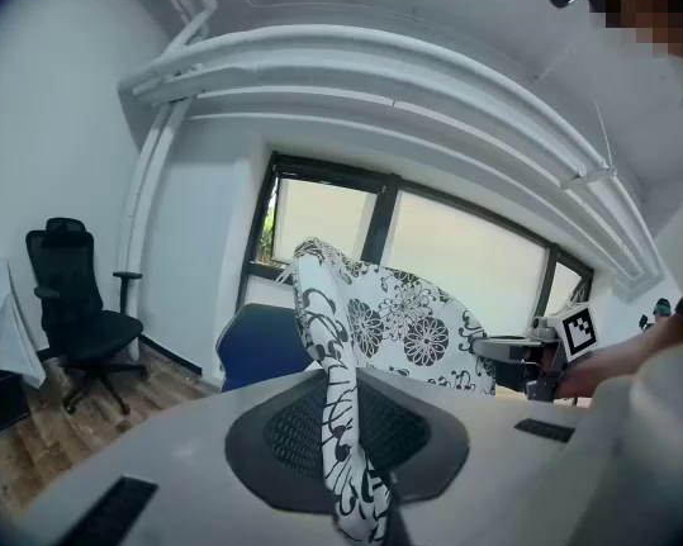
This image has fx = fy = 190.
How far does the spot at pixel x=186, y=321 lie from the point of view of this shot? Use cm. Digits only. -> 88.2
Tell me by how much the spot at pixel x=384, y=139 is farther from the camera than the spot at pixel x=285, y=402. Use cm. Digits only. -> 80.6
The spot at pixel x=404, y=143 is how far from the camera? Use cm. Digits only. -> 87.3
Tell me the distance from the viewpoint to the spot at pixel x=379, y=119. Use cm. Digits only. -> 88.5
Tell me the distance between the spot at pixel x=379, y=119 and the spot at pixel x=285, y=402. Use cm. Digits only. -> 123.9
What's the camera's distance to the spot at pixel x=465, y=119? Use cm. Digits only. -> 70.2
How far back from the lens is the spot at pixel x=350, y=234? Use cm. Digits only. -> 103.1
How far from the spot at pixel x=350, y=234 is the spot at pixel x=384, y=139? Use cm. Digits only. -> 54.6
